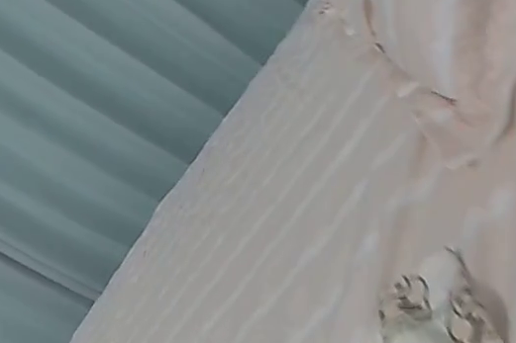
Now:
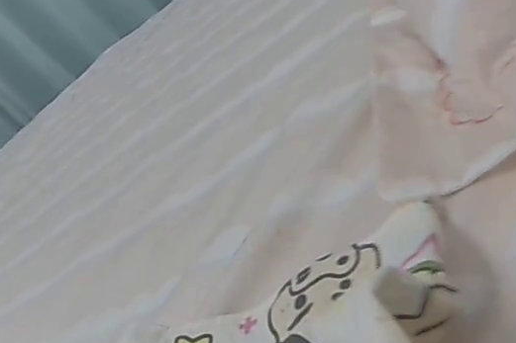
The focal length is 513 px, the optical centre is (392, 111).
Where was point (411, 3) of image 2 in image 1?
[421, 76]
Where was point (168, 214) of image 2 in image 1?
[309, 260]
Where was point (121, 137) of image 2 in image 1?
[227, 249]
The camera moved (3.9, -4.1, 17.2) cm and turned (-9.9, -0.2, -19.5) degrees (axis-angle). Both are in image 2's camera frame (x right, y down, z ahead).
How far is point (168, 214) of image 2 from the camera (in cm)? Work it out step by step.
In image 1: (309, 260)
Lens distortion: too large to triangulate
Depth by eye ~ 30.8 cm
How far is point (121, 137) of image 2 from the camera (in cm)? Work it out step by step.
In image 1: (227, 249)
Lens distortion: too large to triangulate
Depth by eye ~ 50.9 cm
